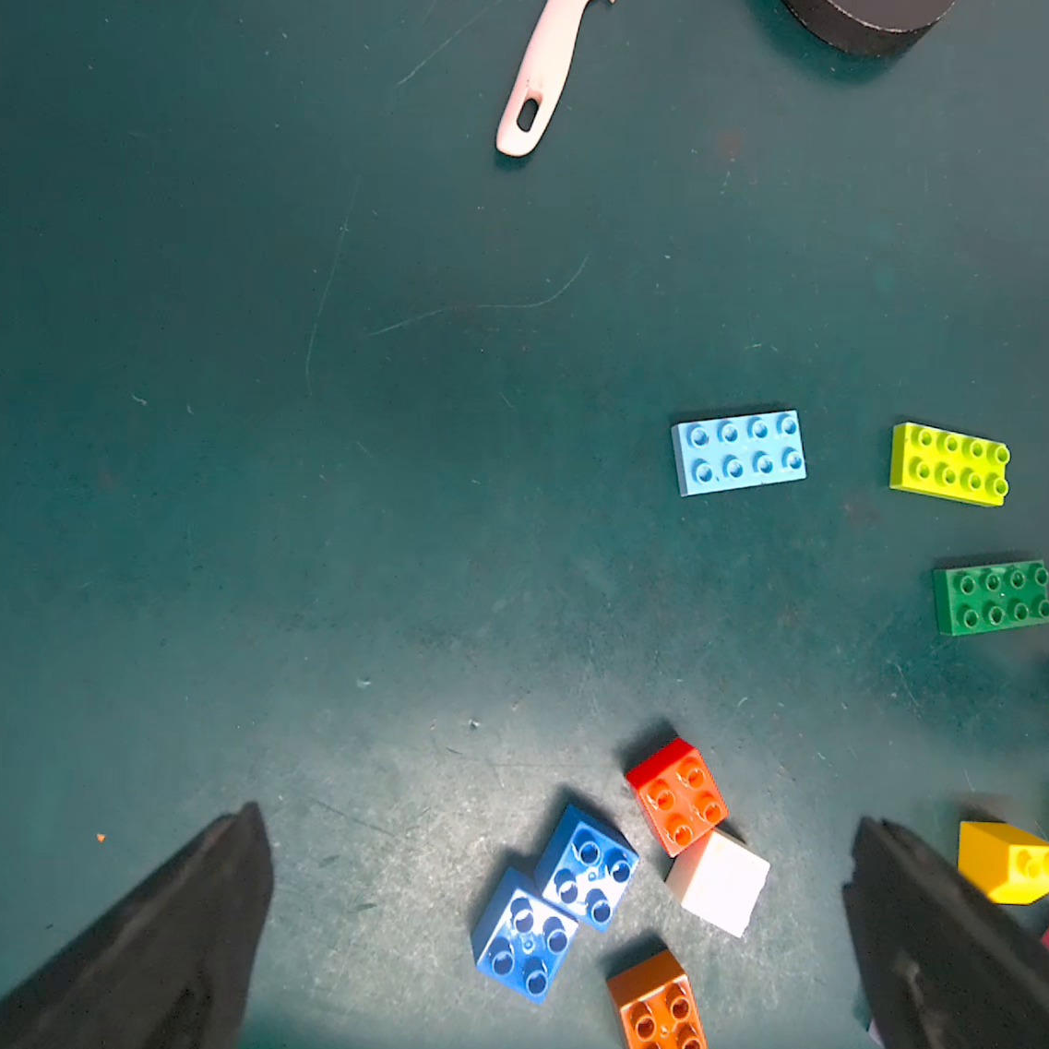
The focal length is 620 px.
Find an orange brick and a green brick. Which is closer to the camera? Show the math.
Orange brick: at (653, 995), depth ≈ 25.9 cm
Green brick: at (979, 595), depth ≈ 31.4 cm
Compare the depths: 25.9 < 31.4
Closer: orange brick
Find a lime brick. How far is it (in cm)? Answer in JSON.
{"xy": [942, 464], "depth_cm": 31.4}
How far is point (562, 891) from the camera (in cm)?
25.1
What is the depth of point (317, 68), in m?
0.271
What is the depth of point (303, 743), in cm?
25.0
